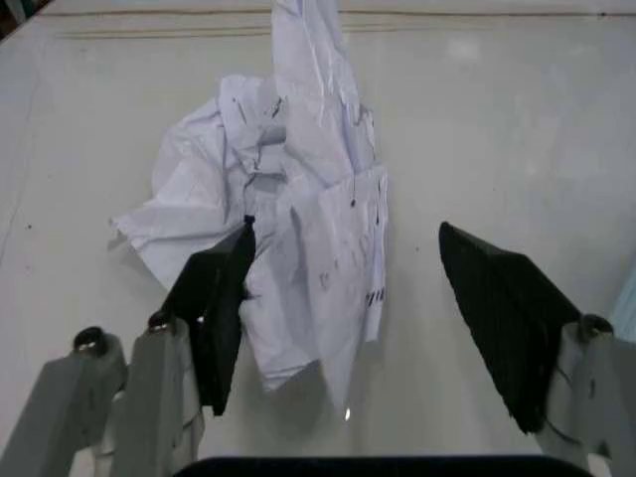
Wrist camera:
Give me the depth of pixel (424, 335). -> approx. 0.129 m
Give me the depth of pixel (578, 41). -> approx. 0.229 m
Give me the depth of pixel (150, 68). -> approx. 0.233 m
